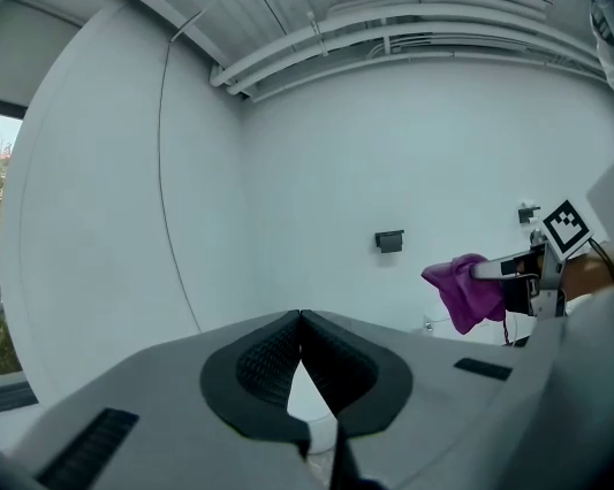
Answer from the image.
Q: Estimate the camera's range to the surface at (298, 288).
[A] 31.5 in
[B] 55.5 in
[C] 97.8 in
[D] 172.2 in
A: B
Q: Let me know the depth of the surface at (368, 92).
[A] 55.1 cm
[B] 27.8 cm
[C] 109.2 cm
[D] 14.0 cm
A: C
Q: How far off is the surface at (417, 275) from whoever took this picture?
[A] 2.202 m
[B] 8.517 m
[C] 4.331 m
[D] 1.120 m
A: D
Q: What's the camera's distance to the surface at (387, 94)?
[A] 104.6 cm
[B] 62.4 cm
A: A
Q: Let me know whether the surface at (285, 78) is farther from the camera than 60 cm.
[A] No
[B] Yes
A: B
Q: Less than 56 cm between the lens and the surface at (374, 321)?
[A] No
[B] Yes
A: A
